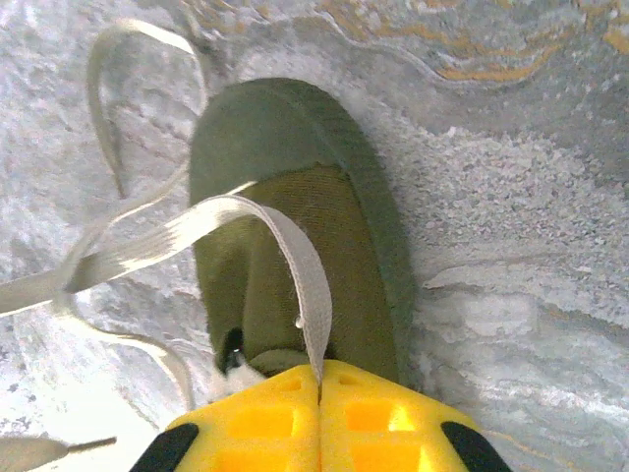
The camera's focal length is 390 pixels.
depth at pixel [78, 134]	29.1 centimetres
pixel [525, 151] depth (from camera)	11.6 centimetres
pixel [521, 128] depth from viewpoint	11.5 centimetres
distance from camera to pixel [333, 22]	14.4 centimetres
